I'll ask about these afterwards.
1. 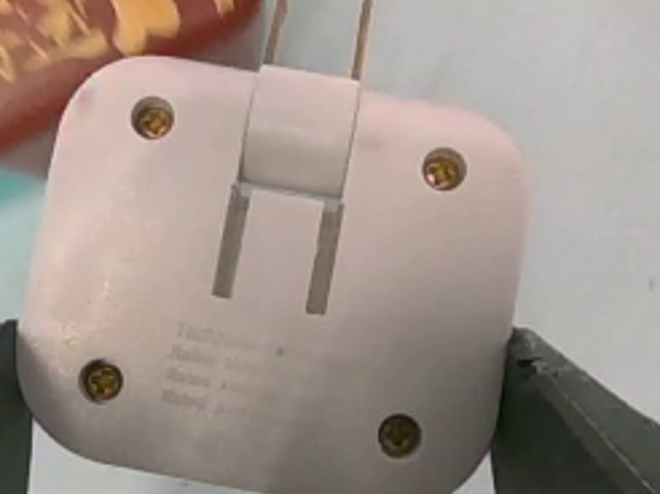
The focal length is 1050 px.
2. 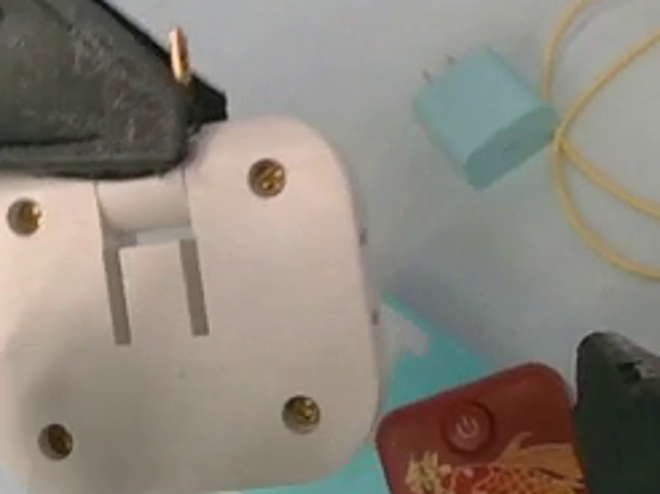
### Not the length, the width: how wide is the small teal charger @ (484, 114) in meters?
0.042 metres.

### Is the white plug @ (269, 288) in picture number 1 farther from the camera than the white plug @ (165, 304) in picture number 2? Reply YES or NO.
NO.

